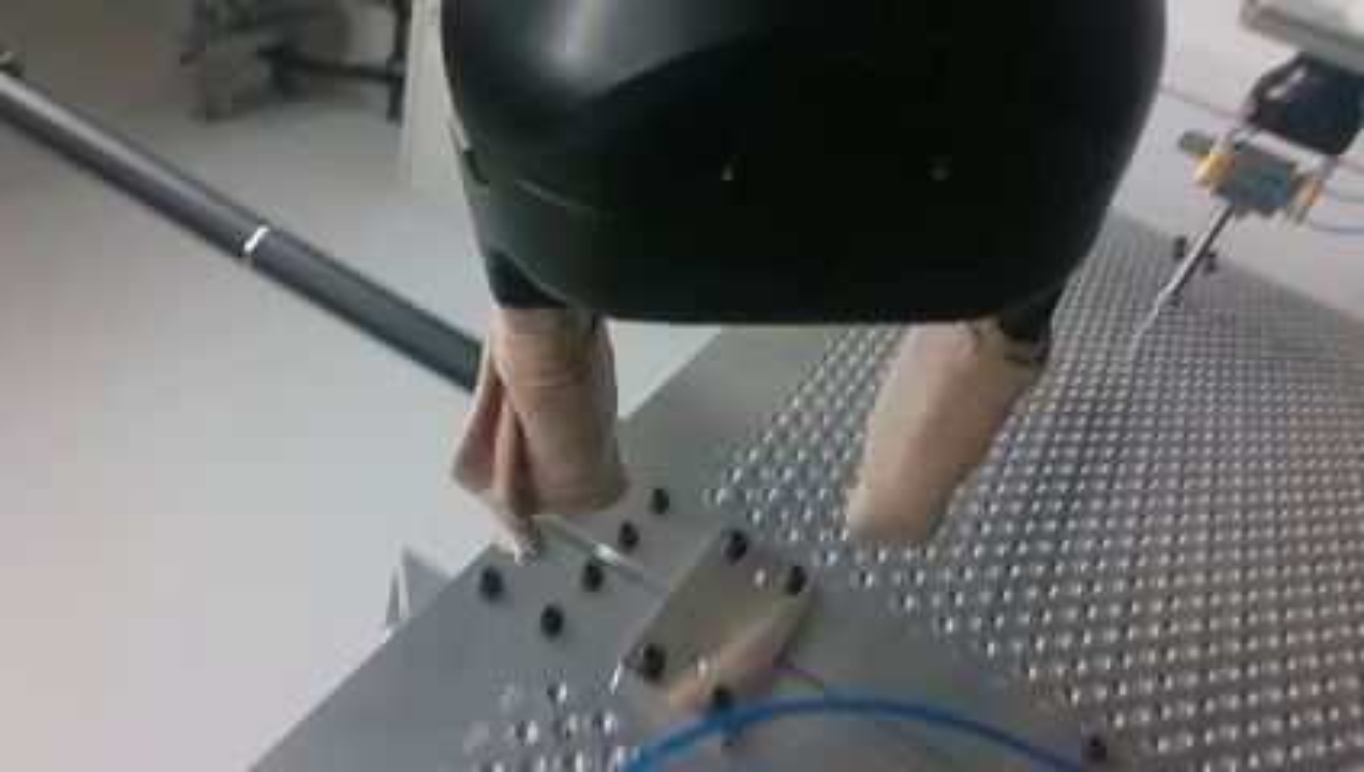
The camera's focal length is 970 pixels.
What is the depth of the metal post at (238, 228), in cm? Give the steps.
Actual size ≈ 3.1 cm
Opposite edges: (224, 253), (250, 209)
Size in pixels = √((250 − 224)² + (253 − 209)²) = 51 px
Depth = focal length × actual size ÷ size in pixels = 970 × 3.1 ÷ 51 = 59.0 cm
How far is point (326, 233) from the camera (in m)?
1.785
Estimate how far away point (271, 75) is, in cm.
216.0
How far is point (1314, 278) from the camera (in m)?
1.150
